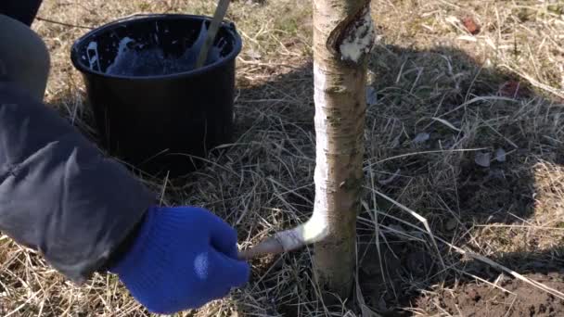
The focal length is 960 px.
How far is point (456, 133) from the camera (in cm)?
175.4
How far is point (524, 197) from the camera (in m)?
1.617
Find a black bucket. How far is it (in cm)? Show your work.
Position in the image: (158, 92)
Edges: (100, 27), (210, 149)
Size in the image = √((210 - 100)² + (149 - 27)²) = 164 px
Physical size ≈ 28.7 cm
Distance from the camera = focal length × physical size / size in the image = 960 × 28.7 / 164 = 168.0 cm
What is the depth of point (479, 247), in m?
1.533
